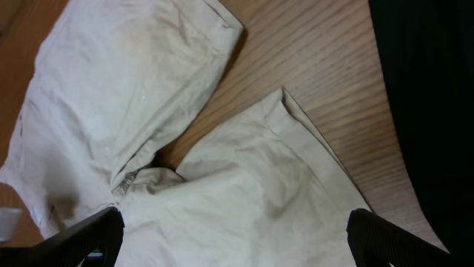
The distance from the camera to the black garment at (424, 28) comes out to 7.8 inches.
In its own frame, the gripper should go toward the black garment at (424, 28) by 6.2 inches to the right and 2.7 inches up.
